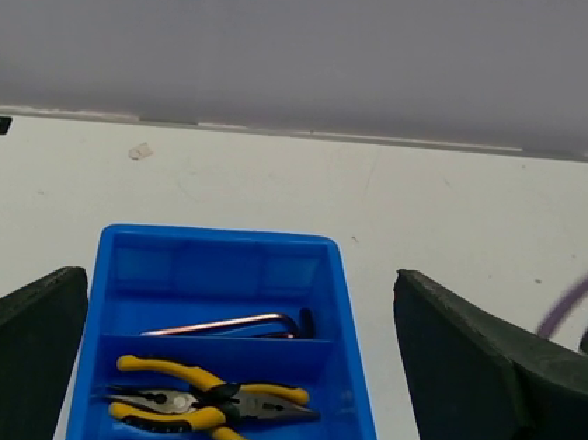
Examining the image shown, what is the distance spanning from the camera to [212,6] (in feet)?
1.982

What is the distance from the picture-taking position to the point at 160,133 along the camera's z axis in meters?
0.660

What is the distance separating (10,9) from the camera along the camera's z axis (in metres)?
0.575

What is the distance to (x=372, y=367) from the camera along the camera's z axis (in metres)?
0.498

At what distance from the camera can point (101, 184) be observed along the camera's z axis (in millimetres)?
585

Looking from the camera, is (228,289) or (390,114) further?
(390,114)

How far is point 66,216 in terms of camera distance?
1.785ft

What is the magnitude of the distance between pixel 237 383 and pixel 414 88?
45.6 centimetres

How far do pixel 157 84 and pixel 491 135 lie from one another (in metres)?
0.466

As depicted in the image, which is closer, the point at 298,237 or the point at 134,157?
the point at 298,237

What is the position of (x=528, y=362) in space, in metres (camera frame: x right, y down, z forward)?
(0.035, 0.021, 0.085)

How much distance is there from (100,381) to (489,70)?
588 mm

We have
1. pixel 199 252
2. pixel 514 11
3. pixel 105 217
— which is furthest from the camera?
pixel 514 11

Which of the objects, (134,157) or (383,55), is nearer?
(134,157)

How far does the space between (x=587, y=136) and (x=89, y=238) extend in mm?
703

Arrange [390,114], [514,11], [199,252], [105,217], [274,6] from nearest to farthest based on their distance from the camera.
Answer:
[199,252], [105,217], [274,6], [514,11], [390,114]

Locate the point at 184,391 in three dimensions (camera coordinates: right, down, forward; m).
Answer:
(-0.087, 0.137, 0.433)

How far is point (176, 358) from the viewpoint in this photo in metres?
0.422

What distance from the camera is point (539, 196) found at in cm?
72.0

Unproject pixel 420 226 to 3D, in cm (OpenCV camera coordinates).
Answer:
(14.3, 0.7, 64.0)

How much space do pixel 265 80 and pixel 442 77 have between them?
0.226m

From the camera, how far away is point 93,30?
0.607 meters

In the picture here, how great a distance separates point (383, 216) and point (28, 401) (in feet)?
1.807
